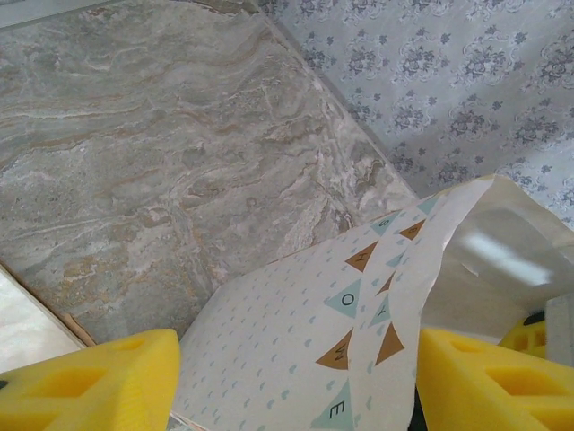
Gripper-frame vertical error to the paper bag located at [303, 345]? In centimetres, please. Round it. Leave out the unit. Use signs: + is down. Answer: 3
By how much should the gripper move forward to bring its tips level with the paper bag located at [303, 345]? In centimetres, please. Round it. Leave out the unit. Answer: 3
